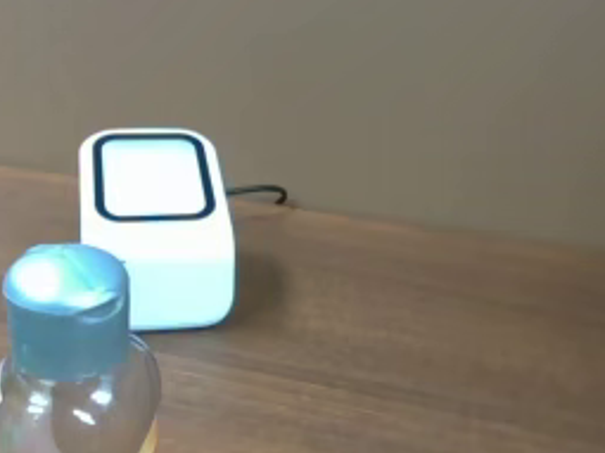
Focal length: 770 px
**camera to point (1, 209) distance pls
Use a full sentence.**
The estimated depth of point (1, 209) from the camera is 59.3 cm.

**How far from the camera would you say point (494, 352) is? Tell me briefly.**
The depth of point (494, 352) is 47.2 cm.

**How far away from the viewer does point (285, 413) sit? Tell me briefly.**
Measured from the camera, point (285, 413) is 40.2 cm away.

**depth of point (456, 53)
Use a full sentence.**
The distance between the camera and point (456, 53) comes out to 57.6 cm.

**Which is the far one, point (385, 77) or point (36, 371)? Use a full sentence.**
Between point (36, 371) and point (385, 77), the one that lies farther from the camera is point (385, 77).

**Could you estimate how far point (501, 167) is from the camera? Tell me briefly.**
The distance from the camera to point (501, 167) is 60.7 cm.

